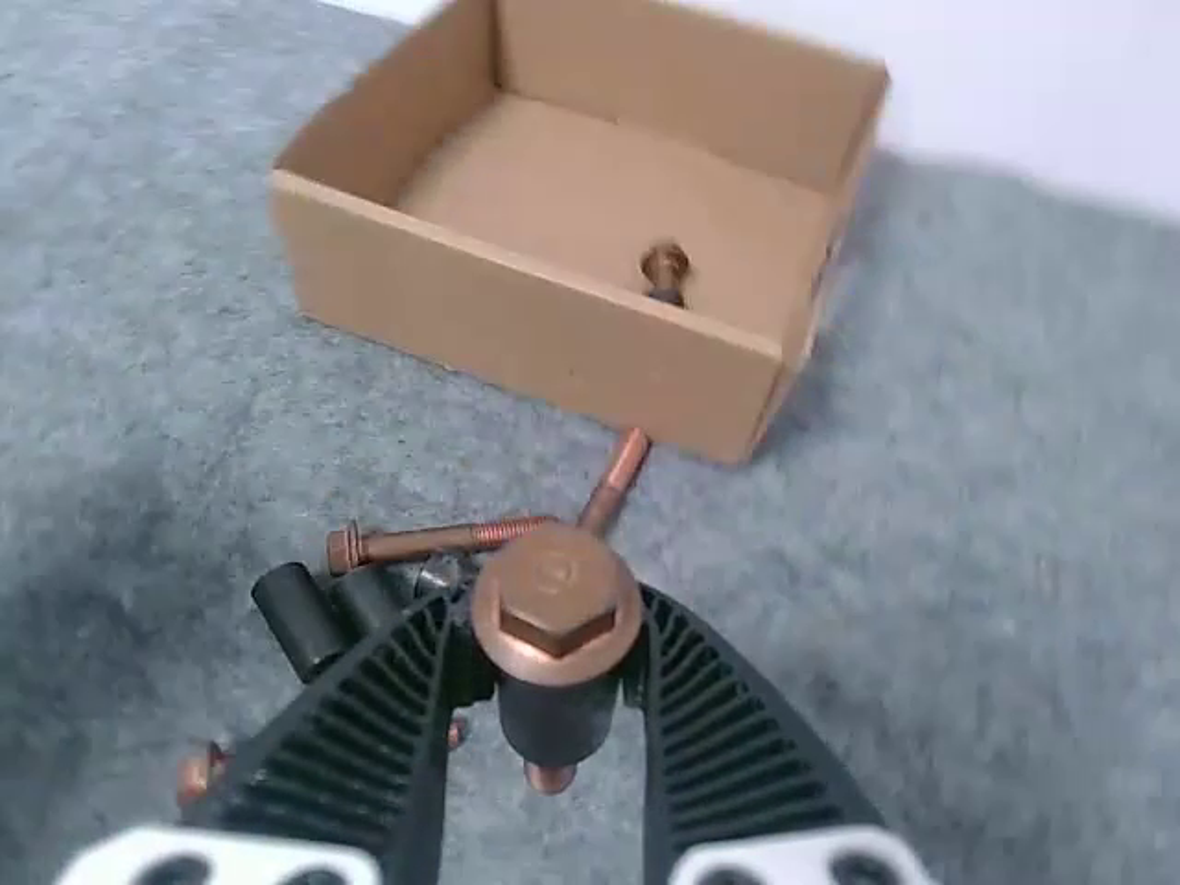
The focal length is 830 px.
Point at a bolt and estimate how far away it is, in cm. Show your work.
Position in the image: (351, 548)
Edge pixels: (328, 552), (535, 516)
Span in the image = √((535 − 328)² + (552 − 516)²) = 210 px
Physical span ≈ 6.8 cm
Depth = focal length × physical span / span in the image = 830 × 6.8 / 210 = 26.9 cm
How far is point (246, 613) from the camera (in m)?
0.26
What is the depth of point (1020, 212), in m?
0.41
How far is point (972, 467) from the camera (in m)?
0.32
